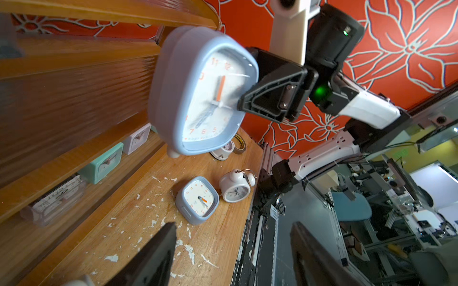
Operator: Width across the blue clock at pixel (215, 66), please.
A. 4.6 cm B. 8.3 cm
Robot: B. 8.3 cm
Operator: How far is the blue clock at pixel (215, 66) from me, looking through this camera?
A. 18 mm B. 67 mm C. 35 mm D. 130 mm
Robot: D. 130 mm
